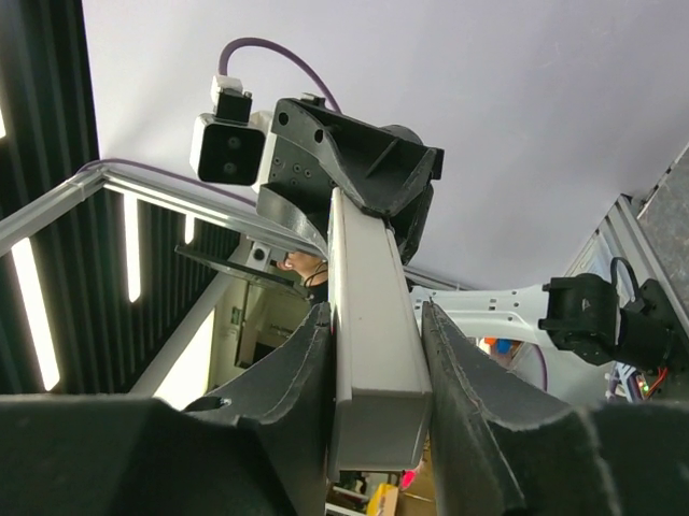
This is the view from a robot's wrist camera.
For this photo, is the remote control at (367, 290) or the surface at (181, 60) closer to the camera? Answer: remote control at (367, 290)
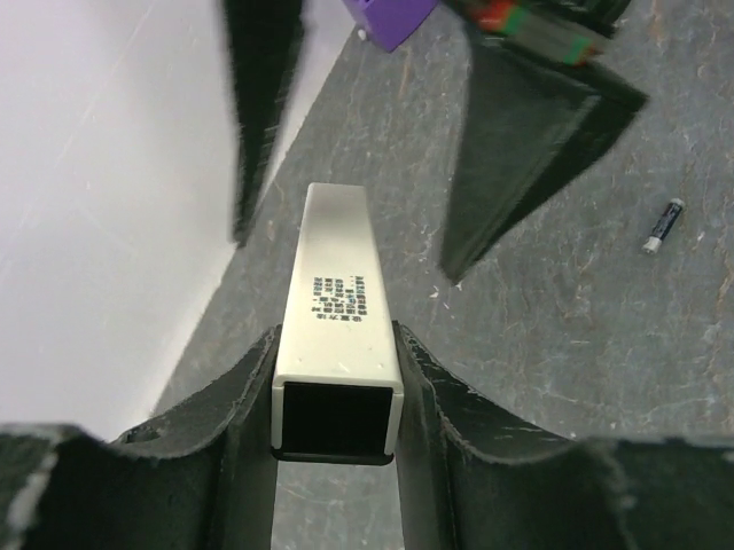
For this photo, is the remote control at (337, 246) or the surface at (452, 433) closer to the camera? Answer: surface at (452, 433)
